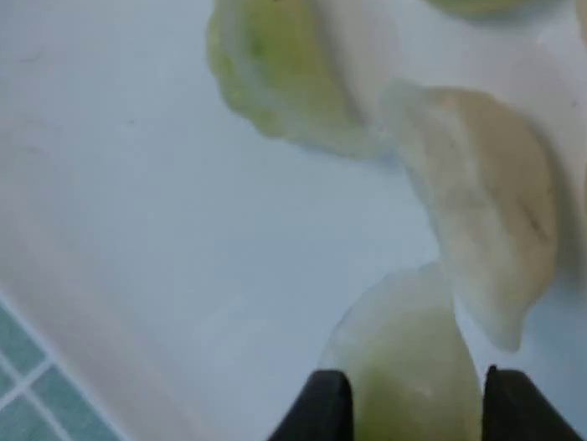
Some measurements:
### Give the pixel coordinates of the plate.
[49, 168]

